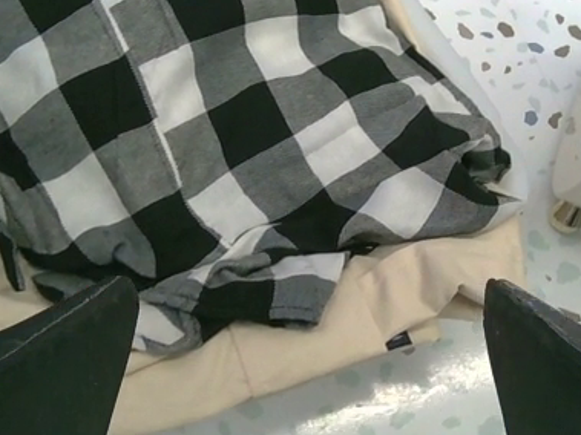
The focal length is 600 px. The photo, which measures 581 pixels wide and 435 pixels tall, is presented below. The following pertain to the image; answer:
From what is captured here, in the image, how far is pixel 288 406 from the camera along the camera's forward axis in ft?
1.305

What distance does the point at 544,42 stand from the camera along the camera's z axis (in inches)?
21.13

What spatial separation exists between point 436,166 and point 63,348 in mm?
233

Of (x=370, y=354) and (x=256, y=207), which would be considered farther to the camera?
(x=256, y=207)

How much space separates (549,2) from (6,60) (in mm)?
482

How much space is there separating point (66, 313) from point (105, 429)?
0.032 meters

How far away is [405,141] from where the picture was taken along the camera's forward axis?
328mm

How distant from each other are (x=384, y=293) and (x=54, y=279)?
0.167 meters

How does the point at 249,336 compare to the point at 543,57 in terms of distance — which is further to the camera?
the point at 543,57

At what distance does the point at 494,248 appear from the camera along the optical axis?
12.13 inches

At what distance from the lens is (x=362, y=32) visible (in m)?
0.403

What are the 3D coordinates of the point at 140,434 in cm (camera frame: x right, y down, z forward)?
(-6.6, 9.6, 27.5)

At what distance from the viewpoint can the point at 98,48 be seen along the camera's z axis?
0.325m

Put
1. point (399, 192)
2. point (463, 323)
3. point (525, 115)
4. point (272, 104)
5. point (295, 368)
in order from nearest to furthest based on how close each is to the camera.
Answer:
point (295, 368), point (399, 192), point (272, 104), point (463, 323), point (525, 115)

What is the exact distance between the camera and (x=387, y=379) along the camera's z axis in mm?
407

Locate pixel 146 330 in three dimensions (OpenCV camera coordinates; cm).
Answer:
(-6.8, 5.3, 29.2)

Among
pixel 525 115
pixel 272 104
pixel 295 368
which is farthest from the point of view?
pixel 525 115

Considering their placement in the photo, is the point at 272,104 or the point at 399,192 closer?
the point at 399,192

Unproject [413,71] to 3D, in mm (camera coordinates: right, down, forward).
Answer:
(78, -94, 373)

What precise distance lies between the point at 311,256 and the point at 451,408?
169 millimetres

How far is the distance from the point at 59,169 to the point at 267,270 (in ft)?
0.415

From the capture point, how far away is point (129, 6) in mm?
331

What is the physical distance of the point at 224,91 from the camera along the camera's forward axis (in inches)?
13.63
